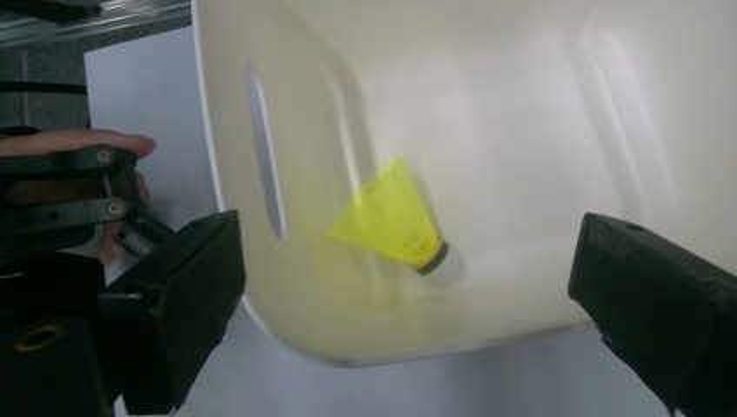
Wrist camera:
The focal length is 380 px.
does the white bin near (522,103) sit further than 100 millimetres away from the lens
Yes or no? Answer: yes
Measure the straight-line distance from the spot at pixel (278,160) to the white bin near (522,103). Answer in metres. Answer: It's about 0.181 metres.
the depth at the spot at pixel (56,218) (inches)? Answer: 6.1 inches, roughly.
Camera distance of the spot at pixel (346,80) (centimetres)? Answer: Somewhere near 27.9 centimetres.
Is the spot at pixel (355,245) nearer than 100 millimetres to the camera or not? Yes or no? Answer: no
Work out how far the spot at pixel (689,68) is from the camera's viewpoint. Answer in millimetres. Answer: The depth is 235 millimetres.
